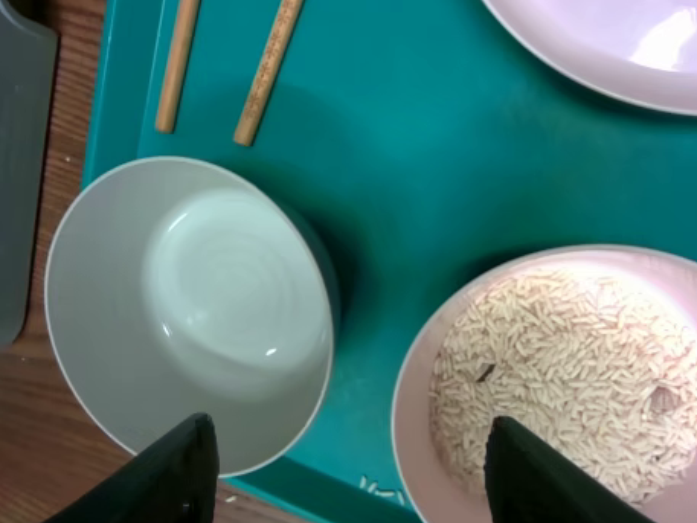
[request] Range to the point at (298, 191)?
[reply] 8.3 inches.
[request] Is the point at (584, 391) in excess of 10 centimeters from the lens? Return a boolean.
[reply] True
